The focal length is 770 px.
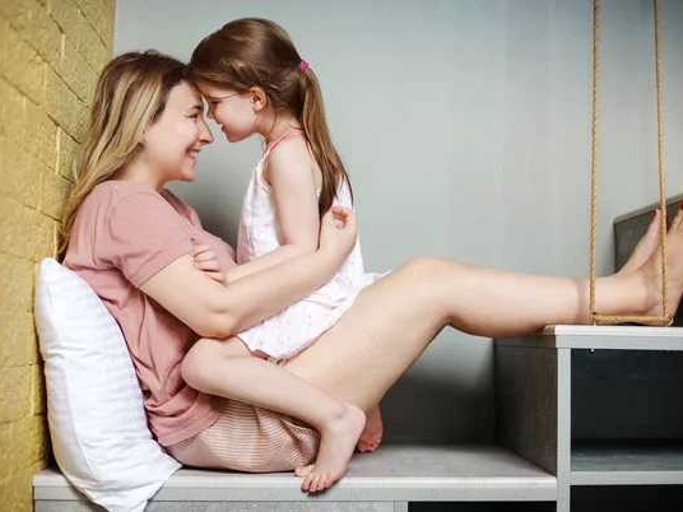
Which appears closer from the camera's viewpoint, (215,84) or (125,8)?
(215,84)

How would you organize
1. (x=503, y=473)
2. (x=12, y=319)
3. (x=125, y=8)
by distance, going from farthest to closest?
(x=125, y=8)
(x=503, y=473)
(x=12, y=319)

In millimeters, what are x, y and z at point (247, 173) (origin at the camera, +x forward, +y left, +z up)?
(1830, 223, 196)

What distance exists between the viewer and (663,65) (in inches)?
75.7

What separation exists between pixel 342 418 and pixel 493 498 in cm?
29

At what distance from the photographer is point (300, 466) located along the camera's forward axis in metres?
1.31

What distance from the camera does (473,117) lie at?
1875 millimetres

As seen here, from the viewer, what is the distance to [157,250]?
124 centimetres

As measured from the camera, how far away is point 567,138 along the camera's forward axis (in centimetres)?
189

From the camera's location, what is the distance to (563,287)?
1403 mm

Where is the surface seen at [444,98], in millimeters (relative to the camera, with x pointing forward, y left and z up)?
(1871, -250, 384)

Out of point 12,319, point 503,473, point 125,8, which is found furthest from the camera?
point 125,8

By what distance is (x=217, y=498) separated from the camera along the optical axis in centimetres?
122

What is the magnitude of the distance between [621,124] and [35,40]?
1368 millimetres

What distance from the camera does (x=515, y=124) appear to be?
1.88 meters

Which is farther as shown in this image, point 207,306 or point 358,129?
point 358,129

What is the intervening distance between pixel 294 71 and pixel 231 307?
1.75 feet

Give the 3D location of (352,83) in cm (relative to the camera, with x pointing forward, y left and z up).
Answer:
(185, -3, 42)

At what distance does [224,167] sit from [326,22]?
1.41 ft

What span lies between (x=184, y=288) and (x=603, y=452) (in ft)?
3.04

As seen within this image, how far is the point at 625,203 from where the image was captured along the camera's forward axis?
1.89 metres

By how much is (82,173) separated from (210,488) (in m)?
0.60

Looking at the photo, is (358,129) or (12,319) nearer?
(12,319)
